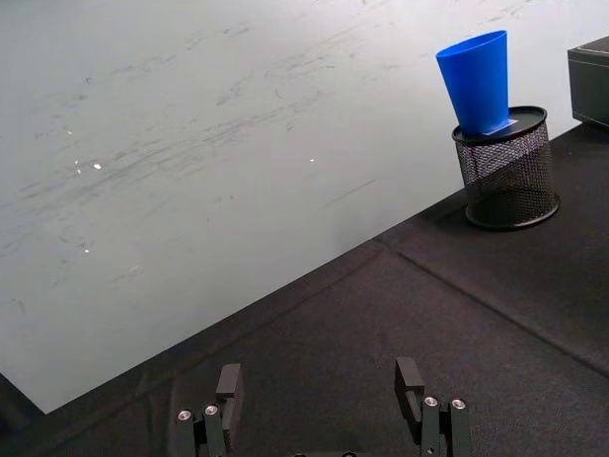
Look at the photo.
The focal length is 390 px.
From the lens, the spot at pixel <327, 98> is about sixty-six centimetres away.
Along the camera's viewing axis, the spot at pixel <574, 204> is thirty-eight centimetres out.
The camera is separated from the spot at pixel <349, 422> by twenty-six centimetres.
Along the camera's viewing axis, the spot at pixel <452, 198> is forty-seven centimetres out.
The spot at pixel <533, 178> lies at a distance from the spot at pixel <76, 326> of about seventy-one centimetres.
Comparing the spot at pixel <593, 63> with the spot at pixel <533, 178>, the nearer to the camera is the spot at pixel <533, 178>.
